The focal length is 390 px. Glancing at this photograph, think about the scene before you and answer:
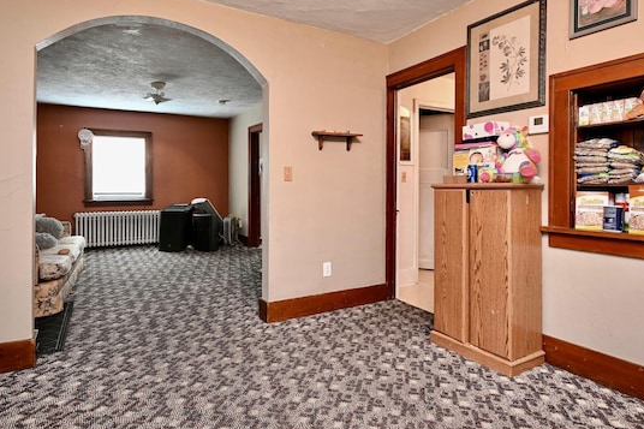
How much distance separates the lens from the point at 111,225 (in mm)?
6803

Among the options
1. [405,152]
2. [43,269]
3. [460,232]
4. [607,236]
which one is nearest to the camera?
[607,236]

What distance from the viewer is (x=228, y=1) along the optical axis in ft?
9.26

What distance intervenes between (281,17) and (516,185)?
2.23m

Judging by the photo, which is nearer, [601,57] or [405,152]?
[601,57]

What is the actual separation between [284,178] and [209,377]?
62.8 inches

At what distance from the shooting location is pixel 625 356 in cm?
207

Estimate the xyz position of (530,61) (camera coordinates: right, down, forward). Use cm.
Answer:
(134, -98, 243)

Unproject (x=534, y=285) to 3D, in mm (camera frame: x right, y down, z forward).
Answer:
(1305, 433, 2387)

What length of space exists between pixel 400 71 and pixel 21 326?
11.2 ft

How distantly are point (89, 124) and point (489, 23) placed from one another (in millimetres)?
6636

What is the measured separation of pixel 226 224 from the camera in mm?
7287

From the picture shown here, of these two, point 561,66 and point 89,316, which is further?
point 89,316

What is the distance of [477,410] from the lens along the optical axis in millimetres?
1915

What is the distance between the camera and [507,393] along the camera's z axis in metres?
2.07

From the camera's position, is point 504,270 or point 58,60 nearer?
point 504,270

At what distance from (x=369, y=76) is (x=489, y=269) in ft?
7.02

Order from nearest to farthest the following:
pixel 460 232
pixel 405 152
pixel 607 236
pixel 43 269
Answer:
pixel 607 236
pixel 460 232
pixel 43 269
pixel 405 152

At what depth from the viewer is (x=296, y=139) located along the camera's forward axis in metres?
3.25

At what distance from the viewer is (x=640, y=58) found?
6.34 feet

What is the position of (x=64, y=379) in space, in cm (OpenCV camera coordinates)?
(-146, 93, 223)

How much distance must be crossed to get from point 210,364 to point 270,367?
1.23 feet

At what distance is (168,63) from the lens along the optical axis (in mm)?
4337
